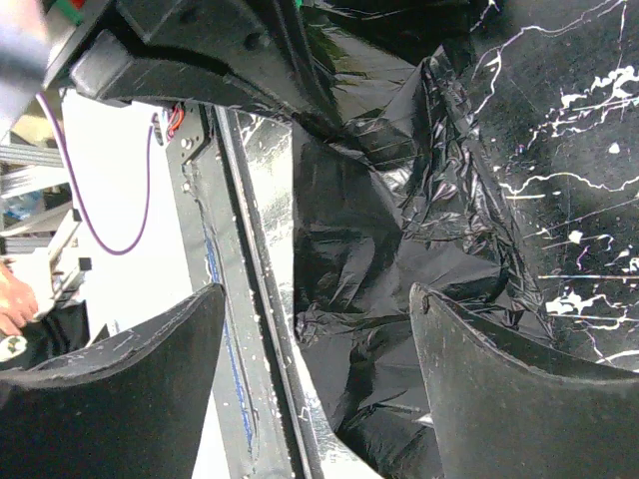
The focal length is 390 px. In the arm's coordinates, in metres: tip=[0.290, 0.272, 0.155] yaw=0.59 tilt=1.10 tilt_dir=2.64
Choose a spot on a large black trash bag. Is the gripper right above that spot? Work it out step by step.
Large black trash bag: at (400, 207)
Where the gripper would land: (393, 286)
Error right in the image ≈ 0.000 m
Error up in the image ≈ 0.040 m
Image right, in the arm's axes = (cos(yaw), sin(yaw)) = (cos(0.59), sin(0.59)) = (0.831, 0.556)
Image up, in the arm's axes = (-sin(yaw), cos(yaw)) = (-0.556, 0.831)
Move = error right × image right + error up × image up = 0.000 × (0.831, 0.556) + 0.040 × (-0.556, 0.831) = (-0.022, 0.033) m
Target = tip + move = (0.290, 0.272) + (-0.022, 0.033) = (0.268, 0.305) m
Distance to move = √((-0.022)² + 0.033²) = 0.040 m
Lined up (within 0.02 m)? 0.040 ≥ 0.02, so no
